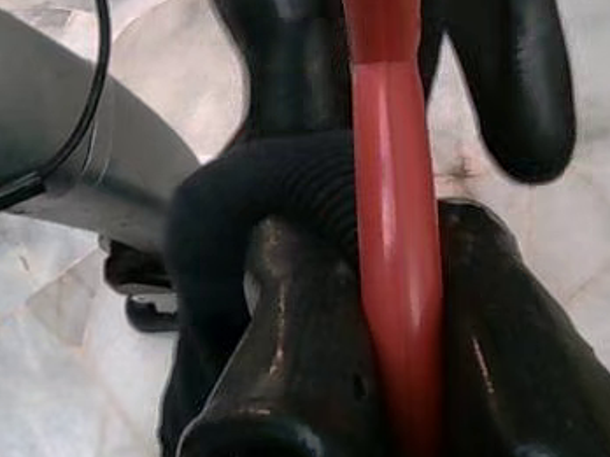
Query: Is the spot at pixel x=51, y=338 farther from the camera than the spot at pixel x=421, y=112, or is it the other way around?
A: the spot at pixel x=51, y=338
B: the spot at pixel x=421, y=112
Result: A
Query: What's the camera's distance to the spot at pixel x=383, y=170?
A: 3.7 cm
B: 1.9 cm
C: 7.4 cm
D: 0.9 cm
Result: C
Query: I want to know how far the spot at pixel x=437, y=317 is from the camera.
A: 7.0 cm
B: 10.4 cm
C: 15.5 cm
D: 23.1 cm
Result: A
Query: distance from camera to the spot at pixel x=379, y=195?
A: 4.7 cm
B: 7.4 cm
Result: B
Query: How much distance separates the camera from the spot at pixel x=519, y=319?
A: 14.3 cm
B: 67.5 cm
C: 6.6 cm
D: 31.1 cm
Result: C
